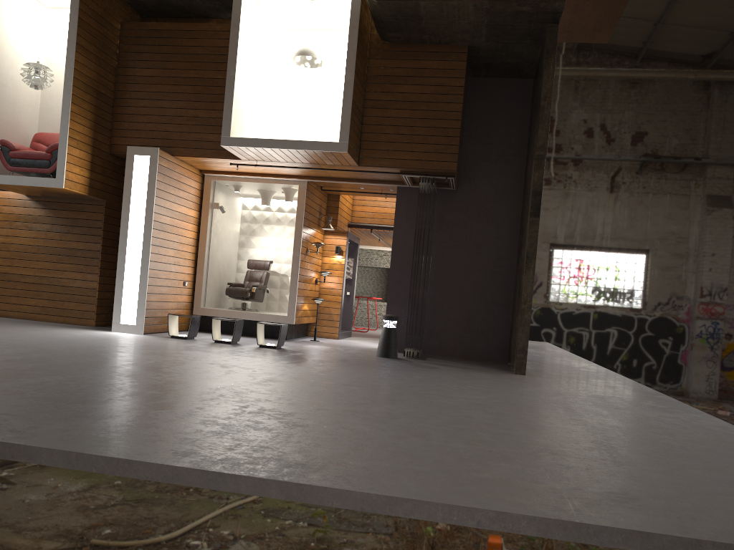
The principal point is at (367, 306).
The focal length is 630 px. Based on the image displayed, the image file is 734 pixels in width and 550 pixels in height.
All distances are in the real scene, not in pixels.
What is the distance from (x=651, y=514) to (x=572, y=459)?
40.7 inches

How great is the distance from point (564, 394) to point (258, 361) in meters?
3.76

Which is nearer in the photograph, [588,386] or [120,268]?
[588,386]

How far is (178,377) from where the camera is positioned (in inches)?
239

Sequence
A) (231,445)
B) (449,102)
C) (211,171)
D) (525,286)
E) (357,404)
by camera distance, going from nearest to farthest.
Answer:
(231,445) → (357,404) → (525,286) → (449,102) → (211,171)

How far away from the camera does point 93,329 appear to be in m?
10.6

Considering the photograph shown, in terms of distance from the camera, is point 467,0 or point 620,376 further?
point 620,376

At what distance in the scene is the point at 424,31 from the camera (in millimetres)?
9736

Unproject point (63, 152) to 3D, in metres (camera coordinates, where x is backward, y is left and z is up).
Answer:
(-9.95, 4.76, 2.42)

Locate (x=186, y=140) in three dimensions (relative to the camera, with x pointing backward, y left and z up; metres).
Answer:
(-10.85, 3.08, 2.84)

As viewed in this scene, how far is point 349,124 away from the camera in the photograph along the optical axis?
31.0ft

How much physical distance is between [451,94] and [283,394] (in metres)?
6.50

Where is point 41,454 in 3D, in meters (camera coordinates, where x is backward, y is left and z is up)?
(-3.26, 1.67, -0.76)

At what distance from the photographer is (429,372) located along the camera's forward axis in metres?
8.61

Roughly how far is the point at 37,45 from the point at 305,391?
915 centimetres

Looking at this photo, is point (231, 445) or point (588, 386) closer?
point (231, 445)

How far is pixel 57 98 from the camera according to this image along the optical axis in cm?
1129

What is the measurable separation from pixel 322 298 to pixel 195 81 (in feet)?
14.8

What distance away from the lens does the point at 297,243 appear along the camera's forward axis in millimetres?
11832

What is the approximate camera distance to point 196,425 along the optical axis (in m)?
4.08

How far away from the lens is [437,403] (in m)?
5.90

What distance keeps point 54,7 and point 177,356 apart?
765cm

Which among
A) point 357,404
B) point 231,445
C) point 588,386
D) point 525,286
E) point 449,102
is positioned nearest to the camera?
point 231,445
